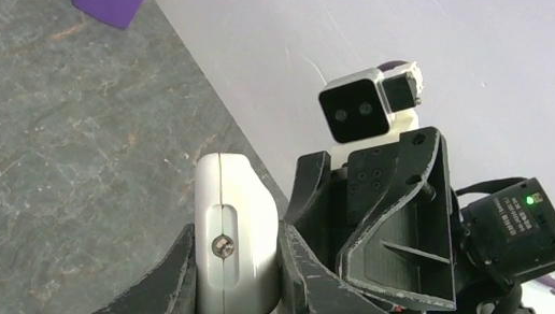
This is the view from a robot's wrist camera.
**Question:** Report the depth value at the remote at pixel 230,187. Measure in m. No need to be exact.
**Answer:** ~0.11 m

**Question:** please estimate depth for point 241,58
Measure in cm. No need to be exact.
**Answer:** ~87 cm

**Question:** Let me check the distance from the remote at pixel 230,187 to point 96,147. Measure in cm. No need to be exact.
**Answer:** ~50 cm

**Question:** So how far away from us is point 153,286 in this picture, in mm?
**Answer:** ~92 mm

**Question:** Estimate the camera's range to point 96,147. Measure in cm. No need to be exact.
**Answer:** ~56 cm

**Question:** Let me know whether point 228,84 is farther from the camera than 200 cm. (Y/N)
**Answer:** N

